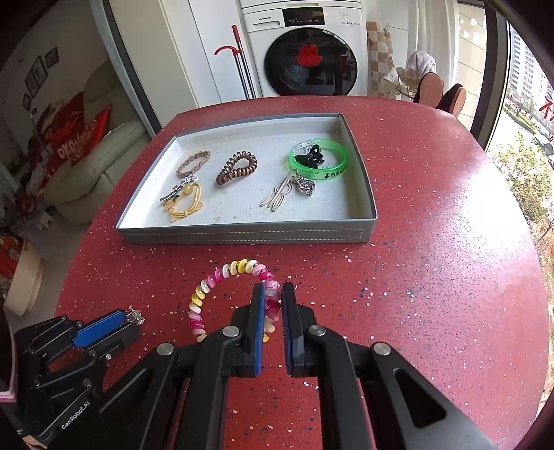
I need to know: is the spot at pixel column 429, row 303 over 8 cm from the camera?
yep
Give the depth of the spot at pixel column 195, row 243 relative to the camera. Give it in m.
0.219 m
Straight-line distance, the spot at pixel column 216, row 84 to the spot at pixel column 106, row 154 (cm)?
73.4 cm
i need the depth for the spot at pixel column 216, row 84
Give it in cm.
99.5 cm
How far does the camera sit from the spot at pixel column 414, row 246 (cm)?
17.6 cm
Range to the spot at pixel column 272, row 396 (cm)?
13.0 cm
